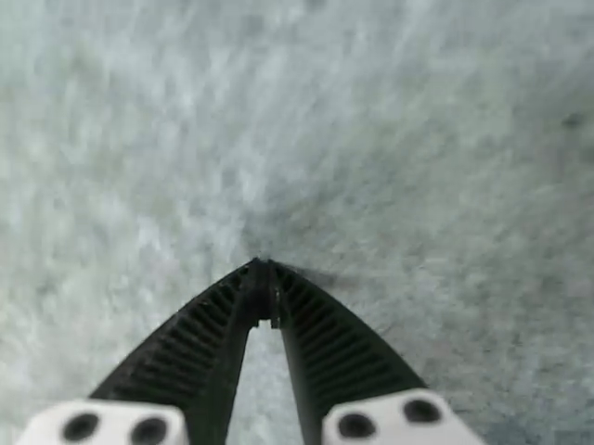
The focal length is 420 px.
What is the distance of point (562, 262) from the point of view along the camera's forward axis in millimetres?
105

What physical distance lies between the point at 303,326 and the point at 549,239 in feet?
0.21

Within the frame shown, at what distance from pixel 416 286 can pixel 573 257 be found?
0.125 feet

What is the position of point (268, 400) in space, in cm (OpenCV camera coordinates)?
(-0.8, 6.7, 15.3)

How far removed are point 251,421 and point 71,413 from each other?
98 mm

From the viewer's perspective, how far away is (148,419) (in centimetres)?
7.5

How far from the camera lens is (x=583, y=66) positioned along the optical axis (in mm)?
83

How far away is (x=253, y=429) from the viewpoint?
164mm

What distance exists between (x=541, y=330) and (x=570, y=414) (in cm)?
4.2

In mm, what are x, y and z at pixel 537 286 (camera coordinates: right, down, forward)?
(64, 18, 110)

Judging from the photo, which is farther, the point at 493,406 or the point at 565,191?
the point at 493,406

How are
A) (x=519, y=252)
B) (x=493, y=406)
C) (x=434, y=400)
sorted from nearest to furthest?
1. (x=434, y=400)
2. (x=519, y=252)
3. (x=493, y=406)

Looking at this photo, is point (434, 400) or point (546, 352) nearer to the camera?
point (434, 400)

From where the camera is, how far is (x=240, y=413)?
0.526 ft

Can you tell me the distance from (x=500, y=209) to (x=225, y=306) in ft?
0.23

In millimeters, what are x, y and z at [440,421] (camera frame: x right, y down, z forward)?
(26, 36, 75)

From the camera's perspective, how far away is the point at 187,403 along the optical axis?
0.273 ft

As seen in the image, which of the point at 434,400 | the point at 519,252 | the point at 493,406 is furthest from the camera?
the point at 493,406

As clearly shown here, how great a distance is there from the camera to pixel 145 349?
0.09m

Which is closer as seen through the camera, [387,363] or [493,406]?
[387,363]

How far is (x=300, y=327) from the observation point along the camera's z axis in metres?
0.10

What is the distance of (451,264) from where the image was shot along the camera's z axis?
0.11 m
